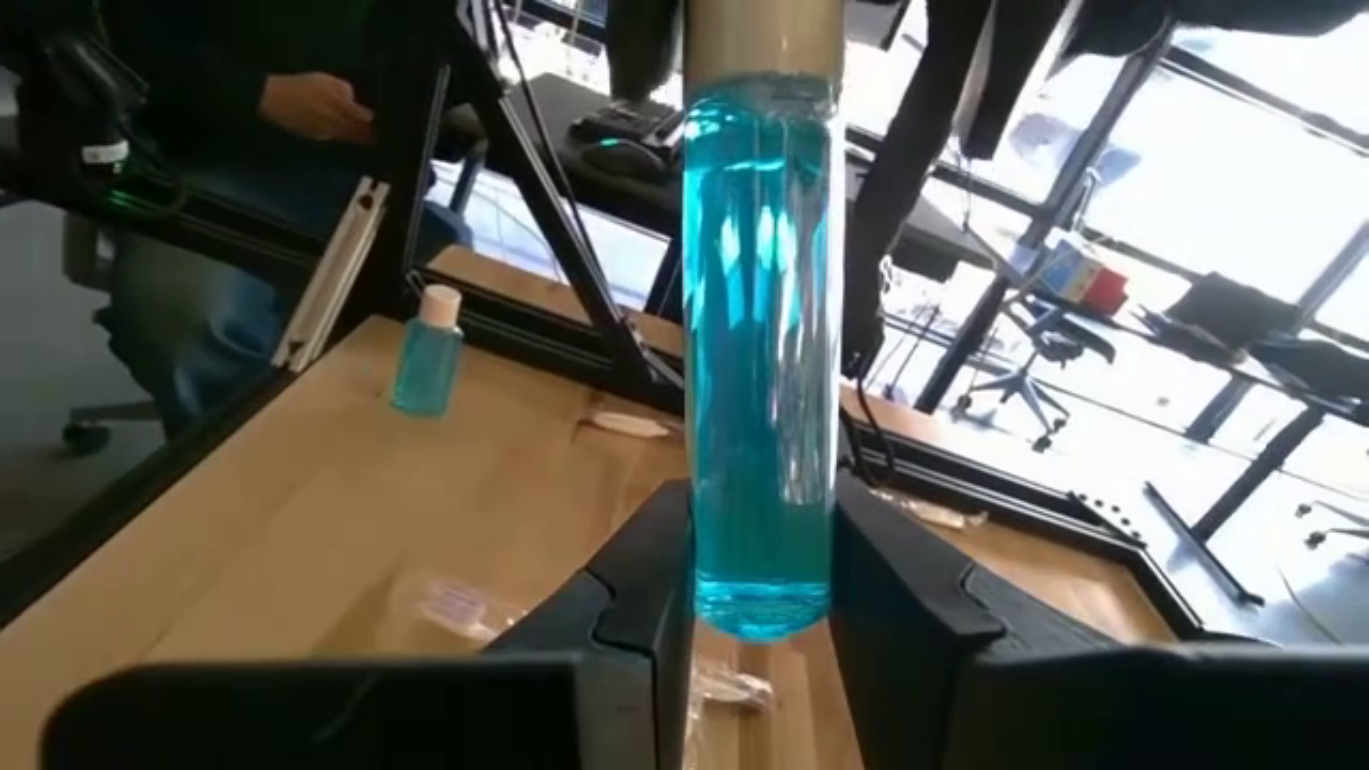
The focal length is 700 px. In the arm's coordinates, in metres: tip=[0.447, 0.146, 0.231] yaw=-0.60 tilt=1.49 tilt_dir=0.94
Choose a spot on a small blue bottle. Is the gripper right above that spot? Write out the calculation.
Small blue bottle: pixel (760, 343)
Spot straight below the gripper: below the image
Offset right in the image ≈ -0.012 m
Offset up in the image ≈ -0.009 m (measured parallel to the ground, though from here the point appears above the landing spot)
Image right, in the arm's axes = (cos(yaw), sin(yaw)) = (cos(-0.60), sin(-0.60)) = (0.825, -0.565)
Image up, in the arm's axes = (-sin(yaw), cos(yaw)) = (0.565, 0.825)
Move = offset right × image right + offset up × image up = -0.012 × (0.825, -0.565) + (-0.009) × (0.565, 0.825) = (-0.015, -0.001) m
New position = tip + move = (0.447, 0.146) + (-0.015, -0.001) = (0.432, 0.145) m
Distance to move = √((-0.015)² + (-0.001)²) = 0.015 m
Lined up (within 0.02 m)? 0.015 < 0.02, so yes
